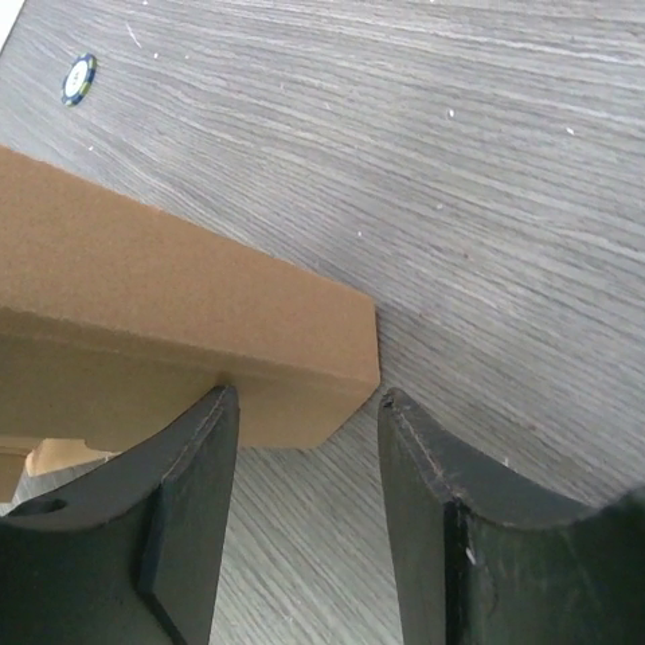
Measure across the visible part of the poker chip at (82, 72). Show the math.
Real span: about 3.8 cm
Edge pixels: (67, 103), (91, 55)
Apparent span = sqrt((91 - 67)^2 + (103 - 55)^2) = 54 px
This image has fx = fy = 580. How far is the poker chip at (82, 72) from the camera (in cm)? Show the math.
Depth = focal length * real span / apparent span = 580 * 3.8 / 54 = 40.8 cm
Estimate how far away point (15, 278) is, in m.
0.105
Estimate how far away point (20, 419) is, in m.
0.126
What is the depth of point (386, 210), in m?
0.212
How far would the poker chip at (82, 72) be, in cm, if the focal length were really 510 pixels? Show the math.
Depth = focal length * real span / apparent span = 510 * 3.8 / 54 = 35.9 cm
